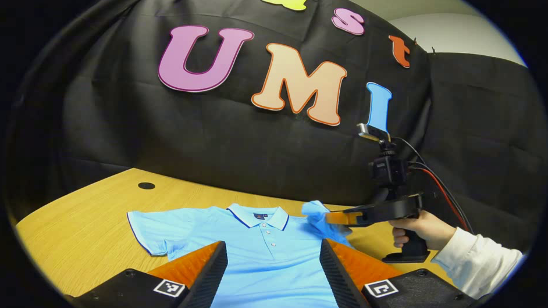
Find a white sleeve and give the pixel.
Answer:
(477, 260)

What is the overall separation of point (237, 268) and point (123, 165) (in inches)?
24.64

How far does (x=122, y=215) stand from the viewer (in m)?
0.262

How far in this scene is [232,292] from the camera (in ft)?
0.547

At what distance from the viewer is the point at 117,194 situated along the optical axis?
1.073 feet

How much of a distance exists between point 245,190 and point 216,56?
559 millimetres

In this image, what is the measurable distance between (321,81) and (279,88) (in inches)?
6.64

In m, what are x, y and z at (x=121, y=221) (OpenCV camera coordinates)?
(-0.291, 0.138, 0.241)

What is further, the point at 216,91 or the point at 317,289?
the point at 216,91

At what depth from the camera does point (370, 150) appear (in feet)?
2.247

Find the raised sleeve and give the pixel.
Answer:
(318, 217)

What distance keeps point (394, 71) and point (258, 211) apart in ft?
3.055

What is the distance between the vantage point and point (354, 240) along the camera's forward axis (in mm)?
381

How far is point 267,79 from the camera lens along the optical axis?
59.8 cm

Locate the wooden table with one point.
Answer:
(79, 231)

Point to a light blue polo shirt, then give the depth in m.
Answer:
[265,266], 0.233 m

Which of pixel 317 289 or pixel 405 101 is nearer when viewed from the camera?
pixel 317 289

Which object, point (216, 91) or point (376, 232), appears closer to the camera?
point (376, 232)

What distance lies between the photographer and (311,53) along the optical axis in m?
0.621

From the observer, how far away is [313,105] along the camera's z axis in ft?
2.062

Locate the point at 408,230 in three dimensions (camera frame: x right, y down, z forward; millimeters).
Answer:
(220, 137, 221)
